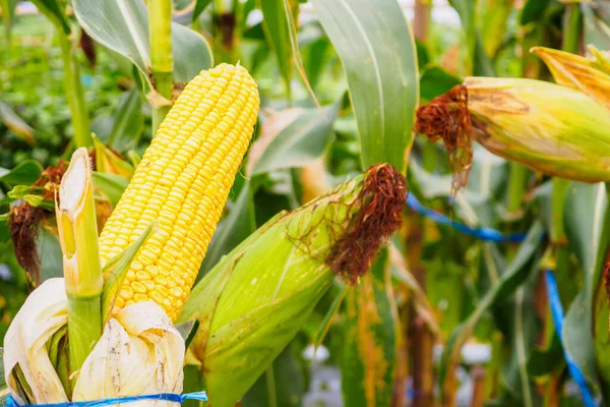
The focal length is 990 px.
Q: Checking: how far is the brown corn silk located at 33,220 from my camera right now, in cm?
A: 73.8 cm
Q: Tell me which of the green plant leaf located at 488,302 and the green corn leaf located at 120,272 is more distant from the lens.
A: the green plant leaf
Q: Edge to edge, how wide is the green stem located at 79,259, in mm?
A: 19 mm
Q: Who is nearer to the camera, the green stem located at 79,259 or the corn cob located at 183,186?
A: the green stem
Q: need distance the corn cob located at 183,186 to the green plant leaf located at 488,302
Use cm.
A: 55.4 cm
